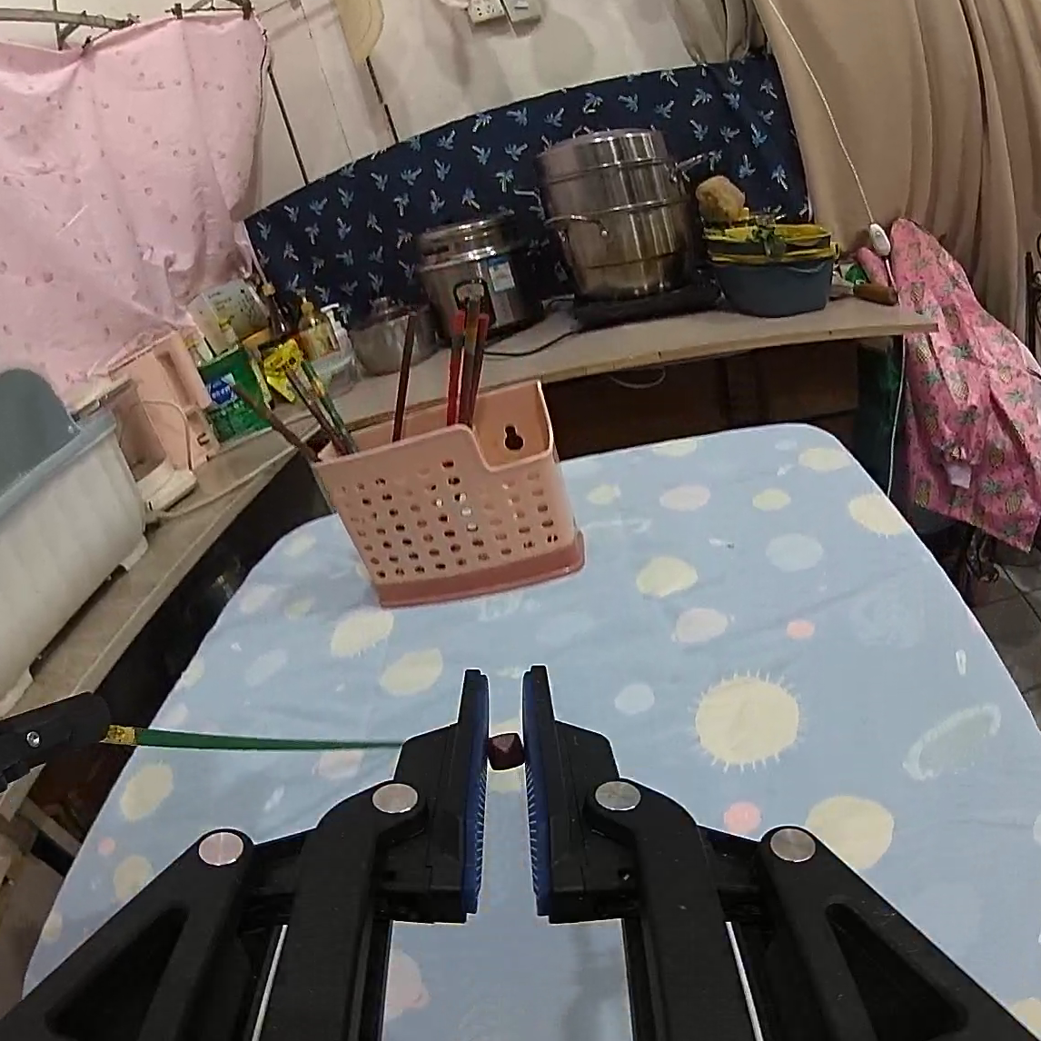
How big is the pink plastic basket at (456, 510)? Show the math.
Actual size ~ 16.2 cm
Edges: (422, 408), (474, 596)
Size in the image = sqrt((474 - 422)**2 + (596 - 408)**2) = 195 px
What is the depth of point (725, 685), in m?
0.316
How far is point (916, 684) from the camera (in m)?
0.260
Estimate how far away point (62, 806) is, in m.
0.548
